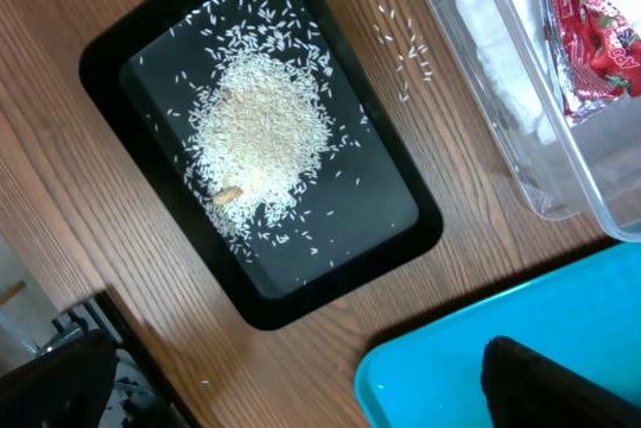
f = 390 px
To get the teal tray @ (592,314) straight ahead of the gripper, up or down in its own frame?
down
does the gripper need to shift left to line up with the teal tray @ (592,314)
No.
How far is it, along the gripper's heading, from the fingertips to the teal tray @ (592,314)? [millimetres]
205
